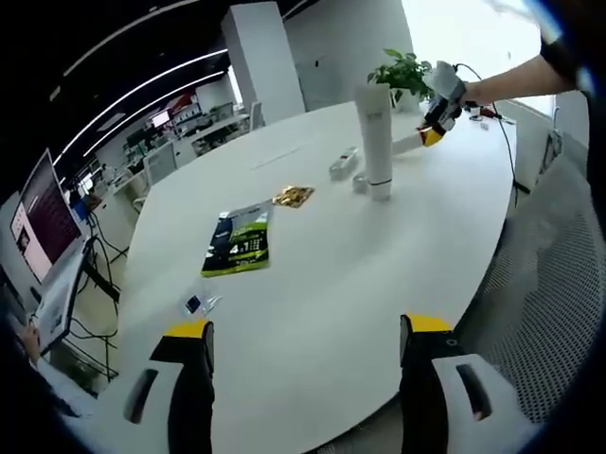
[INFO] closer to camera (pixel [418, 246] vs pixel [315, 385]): pixel [315, 385]
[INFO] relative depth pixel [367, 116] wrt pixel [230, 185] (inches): -10.8
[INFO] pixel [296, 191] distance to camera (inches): 15.8
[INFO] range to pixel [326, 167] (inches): 17.9
